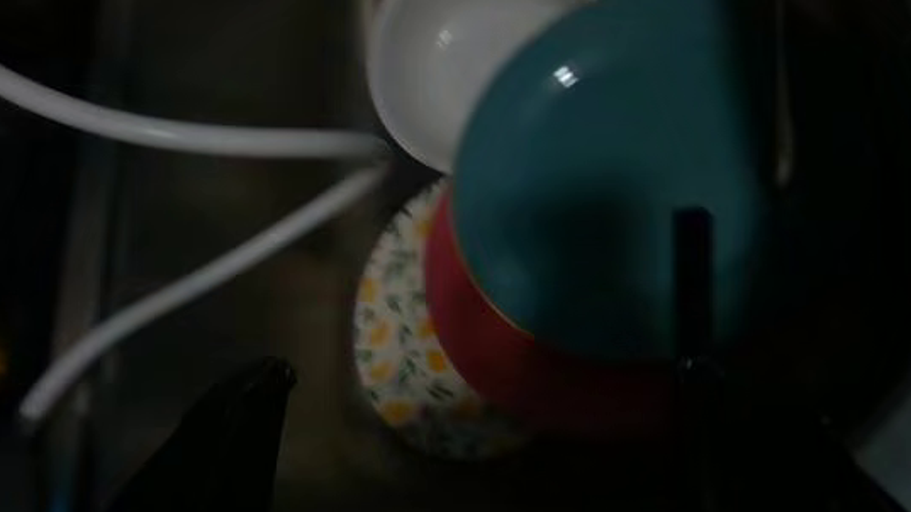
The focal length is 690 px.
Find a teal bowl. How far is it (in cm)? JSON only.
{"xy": [631, 116], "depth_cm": 35.1}
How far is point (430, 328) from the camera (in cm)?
42.1
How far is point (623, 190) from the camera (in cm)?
34.4
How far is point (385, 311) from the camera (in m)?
0.443
